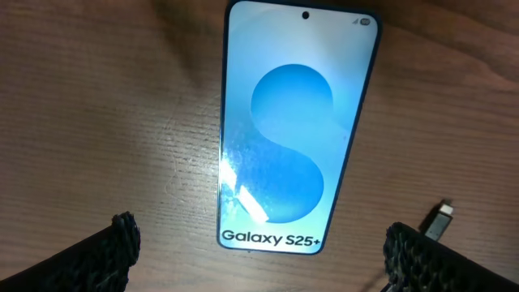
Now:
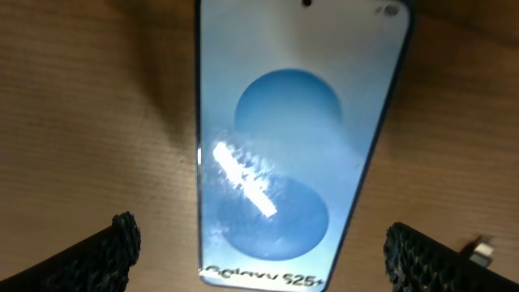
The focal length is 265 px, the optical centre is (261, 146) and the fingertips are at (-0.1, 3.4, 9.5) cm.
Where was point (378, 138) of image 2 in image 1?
[359, 117]
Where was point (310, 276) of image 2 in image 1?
[309, 237]
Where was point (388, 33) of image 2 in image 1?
[362, 38]
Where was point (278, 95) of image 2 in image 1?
[284, 84]
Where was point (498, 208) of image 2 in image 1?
[454, 175]
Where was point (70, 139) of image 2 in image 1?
[116, 123]
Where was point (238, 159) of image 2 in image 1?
[253, 135]
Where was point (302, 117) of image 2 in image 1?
[302, 100]
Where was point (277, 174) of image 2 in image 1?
[283, 147]
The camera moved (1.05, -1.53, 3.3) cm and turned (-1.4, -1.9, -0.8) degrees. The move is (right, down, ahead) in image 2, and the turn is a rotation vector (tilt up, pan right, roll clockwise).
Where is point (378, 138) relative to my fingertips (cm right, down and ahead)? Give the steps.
Match in image 1: (359, 117)
Lens distortion: small
With the camera's turn undone = (359, 117) rotated by (1.4, 1.9, 0.8) degrees = (370, 111)
Disparity in y = 111 − 138 = -27 px
Pixels from centre = 111 − 146 = -35 px
Depth = (focal length × move down − pixels from centre × move ahead) ÷ disparity = (265 × (-1.53) − (-35) × 3.3) ÷ (-27) = (-405.45 − (-115.5)) ÷ (-27) = -289.95 ÷ (-27) = 10.7 cm
Right of the camera = (x − centre x) × depth ÷ focal length = (378 − 261) × 10.7 ÷ 265 = 4.7 cm
Down from the camera = (y − centre y) × depth ÷ focal length = (138 − 146) × 10.7 ÷ 265 = -0.3 cm
From the fingertips = (right, down, depth) − fingertips = (4.7, -0.3, 10.7) − (-0.1, 3.4, 9.5) = (4.8, -3.7, 1.2) cm
If I closed now, would that point be between the fingertips? no
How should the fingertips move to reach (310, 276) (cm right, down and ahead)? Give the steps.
Match in image 1: (309, 237)
Lens distortion: small
With the camera's turn undone = (309, 237) rotated by (1.4, 1.9, 0.8) degrees = (316, 231)
Disparity in y = 231 − 276 = -45 px
Pixels from centre = 231 − 146 = 85 px
Depth = (focal length × move down − pixels from centre × move ahead) ÷ disparity = (265 × (-1.53) − 85 × 3.3) ÷ (-45) = (-405.45 − 280.5) ÷ (-45) = -685.95 ÷ (-45) = 15.2 cm
Right of the camera ≈ 2.9 cm
Down from the camera ≈ 7.6 cm
From the fingertips = (right, down, depth) − fingertips = (2.9, 7.6, 15.2) − (-0.1, 3.4, 9.5) = (3.0, 4.2, 5.7) cm
If I closed now, would that point be between the fingertips? no
